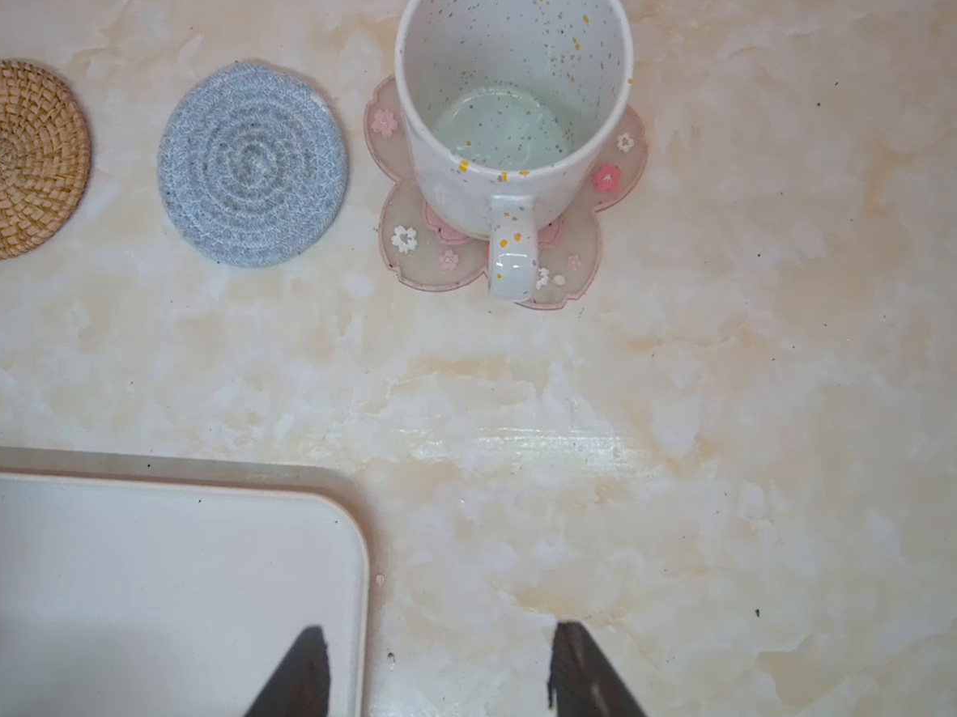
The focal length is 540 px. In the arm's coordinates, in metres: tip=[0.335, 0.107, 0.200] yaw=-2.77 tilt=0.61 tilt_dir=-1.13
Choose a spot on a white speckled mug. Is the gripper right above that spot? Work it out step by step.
White speckled mug: pixel (516, 35)
Spot straight below the gripper: (452, 507)
Error right in the image: about 0.032 m
Error up in the image: about 0.206 m
Image right, in the arm's axes = (cos(yaw), sin(yaw)) = (cos(-2.77), sin(-2.77)) = (-0.932, -0.363)
Image up, in the arm's axes = (-sin(yaw), cos(yaw)) = (0.363, -0.932)
Move = error right * image right + error up * image up = 0.032 * (-0.932, -0.363) + 0.206 * (0.363, -0.932) = (0.045, -0.204) m
New position = tip + move = (0.335, 0.107) + (0.045, -0.204) = (0.380, -0.097) m
Length of the move = sqrt(0.045^2 + (-0.204)^2) = 0.209 m
Lined up (within 0.02 m)? 0.209 >= 0.02, so no
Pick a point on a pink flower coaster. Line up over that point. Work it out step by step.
Pink flower coaster: pixel (435, 257)
Spot straight below the gripper: (452, 507)
Error right in the image: about -0.008 m
Error up in the image: about 0.123 m
Image right, in the arm's axes = (cos(yaw), sin(yaw)) = (cos(-2.77), sin(-2.77)) = (-0.932, -0.363)
Image up, in the arm's axes = (-sin(yaw), cos(yaw)) = (0.363, -0.932)
Move = error right * image right + error up * image up = -0.008 * (-0.932, -0.363) + 0.123 * (0.363, -0.932) = (0.052, -0.112) m
New position = tip + move = (0.335, 0.107) + (0.052, -0.112) = (0.387, -0.005) m
Length of the move = sqrt(0.052^2 + (-0.112)^2) = 0.123 m
Lined up before moving (within 0.02 m)? 0.123 >= 0.02, so no
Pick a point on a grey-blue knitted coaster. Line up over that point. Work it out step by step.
Grey-blue knitted coaster: pixel (251, 159)
Spot straight below the gripper: (452, 507)
Error right in the image: about -0.109 m
Error up in the image: about 0.175 m
Image right, in the arm's axes = (cos(yaw), sin(yaw)) = (cos(-2.77), sin(-2.77)) = (-0.932, -0.363)
Image up, in the arm's axes = (-sin(yaw), cos(yaw)) = (0.363, -0.932)
Move = error right * image right + error up * image up = -0.109 * (-0.932, -0.363) + 0.175 * (0.363, -0.932) = (0.165, -0.124) m
New position = tip + move = (0.335, 0.107) + (0.165, -0.124) = (0.500, -0.017) m
Length of the move = sqrt(0.165^2 + (-0.124)^2) = 0.206 m
Lined up before moving (within 0.02 m)? 0.206 >= 0.02, so no
